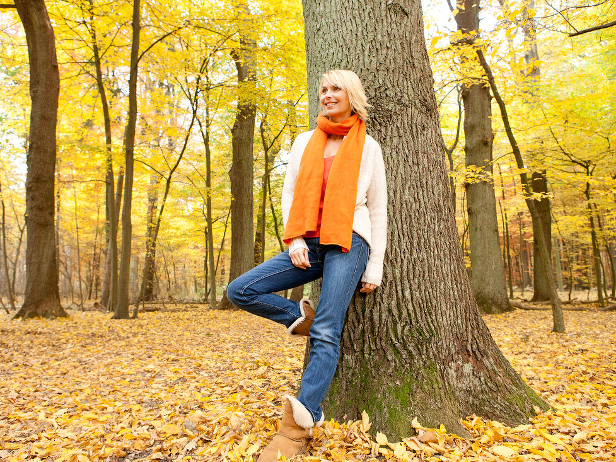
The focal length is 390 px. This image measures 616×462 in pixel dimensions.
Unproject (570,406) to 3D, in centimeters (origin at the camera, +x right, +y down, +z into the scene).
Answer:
(170, 114, 257)

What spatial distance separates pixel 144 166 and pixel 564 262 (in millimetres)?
24285

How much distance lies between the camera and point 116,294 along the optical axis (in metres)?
10.3

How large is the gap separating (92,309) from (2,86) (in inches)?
264

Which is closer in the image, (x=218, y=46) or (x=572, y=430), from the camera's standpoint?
(x=572, y=430)

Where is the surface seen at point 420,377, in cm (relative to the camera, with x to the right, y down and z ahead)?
(64, 83, 224)

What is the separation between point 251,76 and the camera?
10651mm

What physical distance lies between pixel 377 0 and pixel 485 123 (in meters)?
7.29

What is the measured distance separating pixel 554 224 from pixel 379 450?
56.4 ft

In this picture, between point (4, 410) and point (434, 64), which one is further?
point (434, 64)

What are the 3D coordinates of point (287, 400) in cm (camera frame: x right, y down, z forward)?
(-11, 87, 203)

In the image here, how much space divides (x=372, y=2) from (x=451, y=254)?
5.64 feet

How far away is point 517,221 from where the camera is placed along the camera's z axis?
71.1 ft

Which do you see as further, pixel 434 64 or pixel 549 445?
pixel 434 64

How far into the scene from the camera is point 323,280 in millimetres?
2117

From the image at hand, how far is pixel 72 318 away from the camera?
326 inches

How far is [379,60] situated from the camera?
253 centimetres

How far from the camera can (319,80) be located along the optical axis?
2637 mm

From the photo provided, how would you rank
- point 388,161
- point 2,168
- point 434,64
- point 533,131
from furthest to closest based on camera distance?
point 2,168 → point 533,131 → point 434,64 → point 388,161

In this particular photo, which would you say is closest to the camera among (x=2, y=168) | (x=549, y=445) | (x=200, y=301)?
(x=549, y=445)

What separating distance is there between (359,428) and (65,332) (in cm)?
606

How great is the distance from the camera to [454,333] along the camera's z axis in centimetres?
240

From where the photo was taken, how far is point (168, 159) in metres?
11.5
